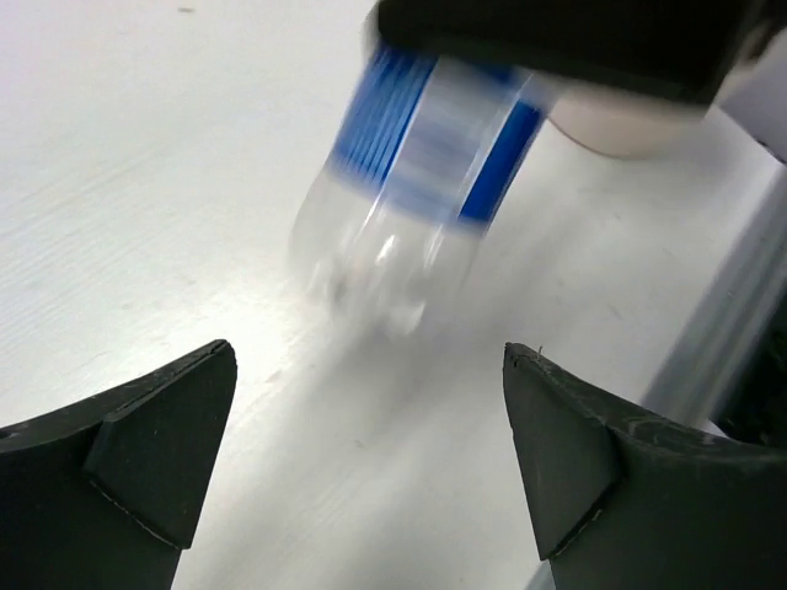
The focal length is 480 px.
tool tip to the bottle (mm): 77
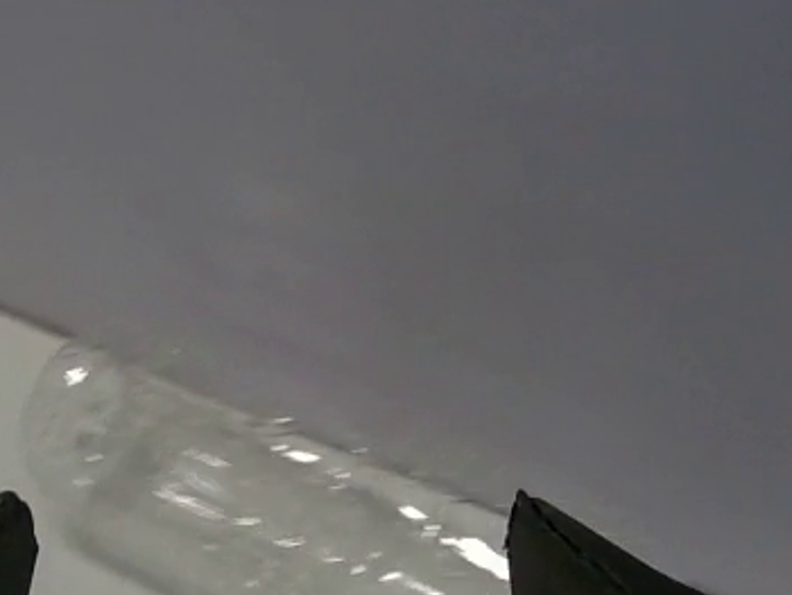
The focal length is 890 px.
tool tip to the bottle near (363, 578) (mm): 118
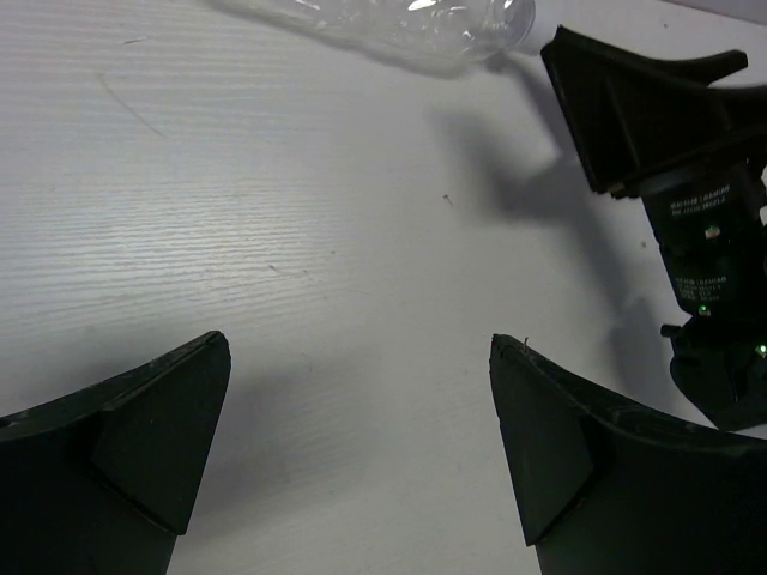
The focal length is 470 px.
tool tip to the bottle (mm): 250
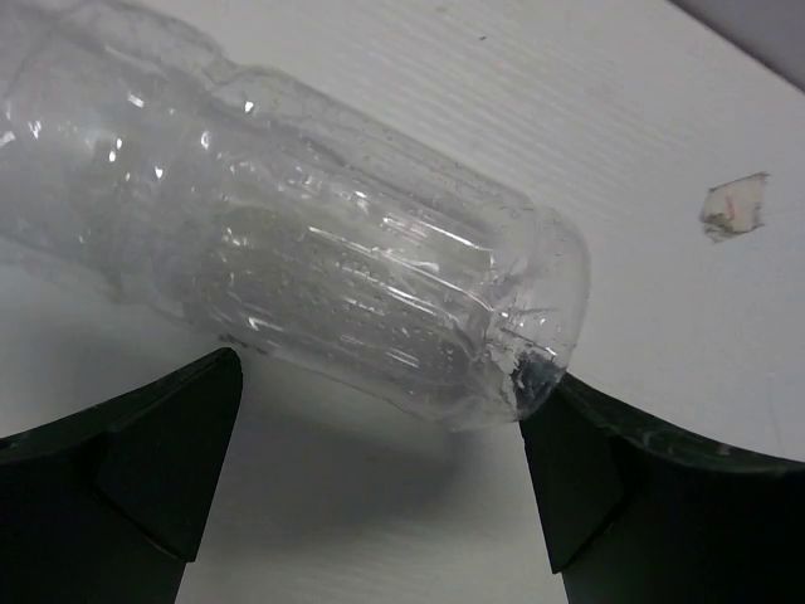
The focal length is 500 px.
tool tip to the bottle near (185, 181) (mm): 74
